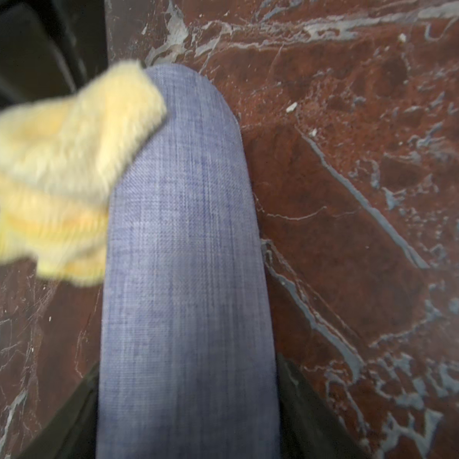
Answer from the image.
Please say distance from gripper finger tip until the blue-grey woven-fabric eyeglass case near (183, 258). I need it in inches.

1.8 in.

